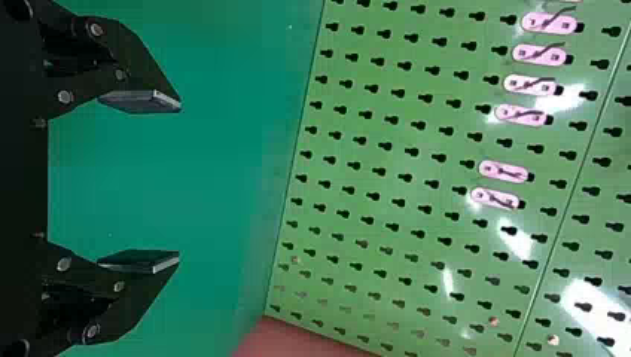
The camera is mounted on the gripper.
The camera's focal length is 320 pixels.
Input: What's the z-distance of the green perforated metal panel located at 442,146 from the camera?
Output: From the viewpoint of this photo, the green perforated metal panel located at 442,146 is 63.4 centimeters away.
